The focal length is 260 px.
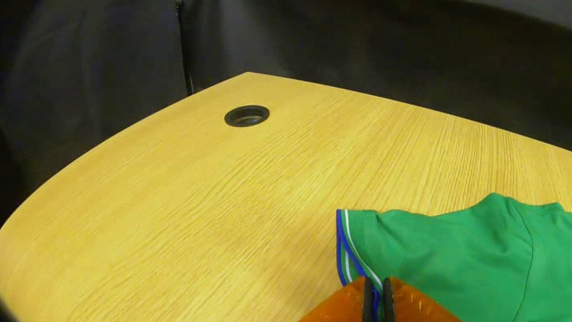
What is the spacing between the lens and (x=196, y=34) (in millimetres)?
469

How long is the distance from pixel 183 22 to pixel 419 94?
0.528 meters

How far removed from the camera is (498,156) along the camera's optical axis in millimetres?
186

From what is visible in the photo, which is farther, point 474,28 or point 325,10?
point 325,10

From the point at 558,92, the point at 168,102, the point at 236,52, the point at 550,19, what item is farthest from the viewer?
the point at 168,102

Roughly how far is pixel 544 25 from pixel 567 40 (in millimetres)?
37

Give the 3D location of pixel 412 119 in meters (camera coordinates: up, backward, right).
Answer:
(0.053, -0.253, 0.137)

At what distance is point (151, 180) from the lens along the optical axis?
7.96 inches

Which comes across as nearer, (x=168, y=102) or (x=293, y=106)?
(x=293, y=106)

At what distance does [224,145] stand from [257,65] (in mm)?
256

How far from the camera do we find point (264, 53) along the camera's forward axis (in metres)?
0.404

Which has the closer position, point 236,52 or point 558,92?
point 558,92

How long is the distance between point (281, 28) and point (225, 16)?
0.463 ft

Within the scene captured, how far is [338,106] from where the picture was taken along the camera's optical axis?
0.282 meters

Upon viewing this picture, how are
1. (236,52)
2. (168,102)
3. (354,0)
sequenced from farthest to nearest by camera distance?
1. (168,102)
2. (236,52)
3. (354,0)

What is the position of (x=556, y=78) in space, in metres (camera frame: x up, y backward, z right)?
(0.116, -0.153, 0.295)

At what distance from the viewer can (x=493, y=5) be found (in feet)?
0.527

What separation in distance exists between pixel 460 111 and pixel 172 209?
332mm

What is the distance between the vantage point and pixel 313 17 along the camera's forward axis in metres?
0.326

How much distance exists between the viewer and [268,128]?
25.5 cm

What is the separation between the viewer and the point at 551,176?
0.488ft

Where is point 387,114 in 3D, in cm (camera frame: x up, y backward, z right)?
(5.9, -26.1, 11.0)

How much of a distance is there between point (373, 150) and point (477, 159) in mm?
101
